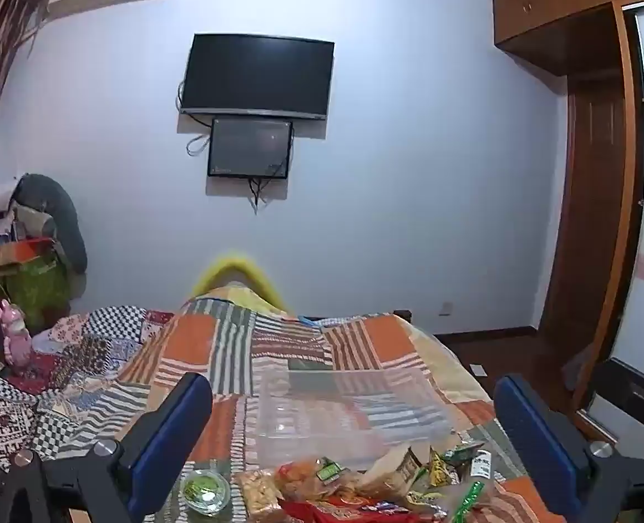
The direct distance between the round green cup at 206,491 and the TV at 257,75 works out to 1662 mm.
The difference in camera distance, the TV at 257,75 minus the red bag at 354,516, is 1237 mm.
Along the camera's viewing axis, the spot at 555,400 is 1403 mm out.
From where the picture was taken, the patchwork bedspread at 221,353 is about 787 mm away.
Taking the round green cup at 206,491 as the reference, the spot at 396,432 is farther away by 163 mm.
From the lens, the spot at 428,507 is about 264 mm away.
